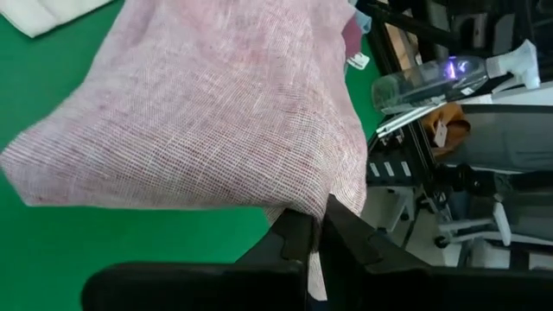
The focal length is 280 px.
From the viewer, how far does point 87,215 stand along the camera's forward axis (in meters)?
0.238

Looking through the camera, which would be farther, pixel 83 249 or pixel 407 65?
pixel 407 65

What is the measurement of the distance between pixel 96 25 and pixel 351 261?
0.301 metres

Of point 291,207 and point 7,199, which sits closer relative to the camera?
point 291,207

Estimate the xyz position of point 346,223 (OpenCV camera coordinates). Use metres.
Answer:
(0.019, 0.018, 0.078)

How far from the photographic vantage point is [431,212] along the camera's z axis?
8.279ft

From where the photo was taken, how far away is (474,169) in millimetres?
677

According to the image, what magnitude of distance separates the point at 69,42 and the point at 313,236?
0.272 meters

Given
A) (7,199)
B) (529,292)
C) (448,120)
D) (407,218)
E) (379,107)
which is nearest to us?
(529,292)

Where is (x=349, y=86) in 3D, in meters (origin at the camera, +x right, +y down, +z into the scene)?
(0.133, -0.135, 0.526)

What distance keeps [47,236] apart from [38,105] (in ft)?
0.341

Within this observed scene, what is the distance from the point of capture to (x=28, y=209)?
0.699ft

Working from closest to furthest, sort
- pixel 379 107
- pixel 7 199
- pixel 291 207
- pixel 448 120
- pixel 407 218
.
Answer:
pixel 291 207, pixel 7 199, pixel 379 107, pixel 448 120, pixel 407 218

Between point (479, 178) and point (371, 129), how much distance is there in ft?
1.072

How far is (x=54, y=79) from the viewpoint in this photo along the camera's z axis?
0.229 meters

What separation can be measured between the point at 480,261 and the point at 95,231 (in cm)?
250.0

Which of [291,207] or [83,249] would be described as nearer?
[291,207]

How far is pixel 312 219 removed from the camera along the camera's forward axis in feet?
0.277

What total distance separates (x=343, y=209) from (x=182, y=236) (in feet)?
0.798

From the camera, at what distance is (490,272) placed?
3.4 cm

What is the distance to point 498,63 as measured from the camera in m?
0.449

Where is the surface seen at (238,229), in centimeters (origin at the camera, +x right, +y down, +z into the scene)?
(-4.9, 8.5, 33.6)

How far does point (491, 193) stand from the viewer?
2.146 feet
